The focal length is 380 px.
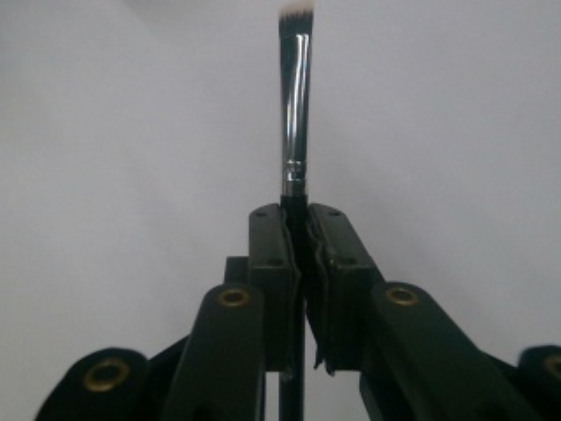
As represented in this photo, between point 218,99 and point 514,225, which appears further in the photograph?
point 218,99

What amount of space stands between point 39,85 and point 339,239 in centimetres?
23.9

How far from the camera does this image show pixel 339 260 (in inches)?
2.85

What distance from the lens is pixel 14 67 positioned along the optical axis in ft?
0.77

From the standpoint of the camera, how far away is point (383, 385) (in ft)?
0.22

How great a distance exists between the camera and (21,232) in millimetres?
199

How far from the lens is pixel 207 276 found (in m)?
0.19

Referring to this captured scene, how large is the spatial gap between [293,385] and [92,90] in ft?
0.71

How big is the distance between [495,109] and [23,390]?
291mm

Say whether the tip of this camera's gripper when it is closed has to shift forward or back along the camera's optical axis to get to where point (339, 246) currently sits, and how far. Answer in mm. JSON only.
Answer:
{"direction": "back", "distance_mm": 36}

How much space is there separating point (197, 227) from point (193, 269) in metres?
0.02

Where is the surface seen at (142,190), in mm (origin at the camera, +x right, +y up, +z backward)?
(-77, 11, -208)

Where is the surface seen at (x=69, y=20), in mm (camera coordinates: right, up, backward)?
(-143, 129, -249)

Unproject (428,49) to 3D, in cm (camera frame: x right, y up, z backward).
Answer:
(9.2, 10.0, -24.2)

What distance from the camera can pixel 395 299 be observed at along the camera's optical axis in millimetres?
68

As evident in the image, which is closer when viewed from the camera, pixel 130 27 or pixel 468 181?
pixel 468 181

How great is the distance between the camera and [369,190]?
0.689 ft

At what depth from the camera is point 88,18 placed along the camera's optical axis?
9.82 inches

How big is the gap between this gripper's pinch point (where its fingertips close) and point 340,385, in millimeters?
102

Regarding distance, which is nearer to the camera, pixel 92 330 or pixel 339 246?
pixel 339 246

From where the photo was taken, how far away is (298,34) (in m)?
0.08

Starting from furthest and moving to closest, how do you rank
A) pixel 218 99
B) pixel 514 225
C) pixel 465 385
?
pixel 218 99, pixel 514 225, pixel 465 385

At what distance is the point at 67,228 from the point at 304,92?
6.75 inches

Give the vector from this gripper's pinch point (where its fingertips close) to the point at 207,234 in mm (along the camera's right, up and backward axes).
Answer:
(-42, -6, -88)

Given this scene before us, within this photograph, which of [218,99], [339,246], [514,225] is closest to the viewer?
[339,246]

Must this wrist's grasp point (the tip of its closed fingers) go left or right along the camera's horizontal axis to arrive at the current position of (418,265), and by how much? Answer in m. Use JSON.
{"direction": "right", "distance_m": 0.067}

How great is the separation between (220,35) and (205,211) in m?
0.12
